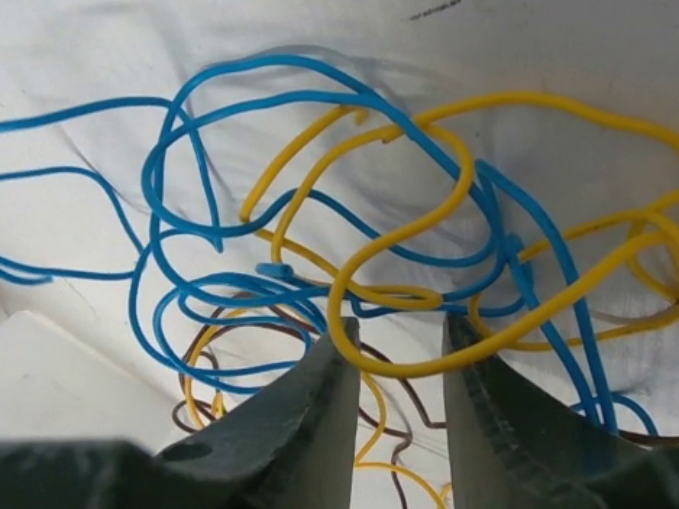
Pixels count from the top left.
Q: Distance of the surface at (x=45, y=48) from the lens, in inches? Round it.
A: Around 6 inches.
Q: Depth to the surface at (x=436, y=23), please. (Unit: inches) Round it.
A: Around 4 inches.
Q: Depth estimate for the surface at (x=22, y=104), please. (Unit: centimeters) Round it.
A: Around 18 centimeters.
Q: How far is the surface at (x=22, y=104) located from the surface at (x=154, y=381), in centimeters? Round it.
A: Around 17 centimeters.
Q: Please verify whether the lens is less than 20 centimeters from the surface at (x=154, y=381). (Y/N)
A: N.
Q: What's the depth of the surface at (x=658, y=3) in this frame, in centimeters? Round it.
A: Around 7 centimeters.
